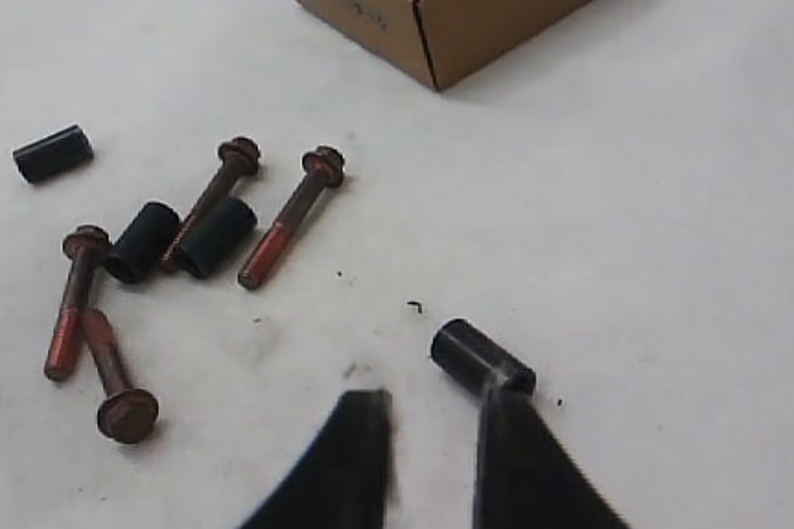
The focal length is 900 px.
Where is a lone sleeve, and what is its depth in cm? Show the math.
Pixel: (483, 358)
Edge pixels: (435, 333), (523, 399)
Span in pixels = √((523 - 435)² + (399 - 333)²) = 110 px
Real span ≈ 3.7 cm
Depth = focal length · real span / span in pixels = 900 · 3.7 / 110 = 30.3 cm
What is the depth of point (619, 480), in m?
0.262
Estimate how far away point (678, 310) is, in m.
0.302
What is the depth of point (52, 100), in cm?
51.8
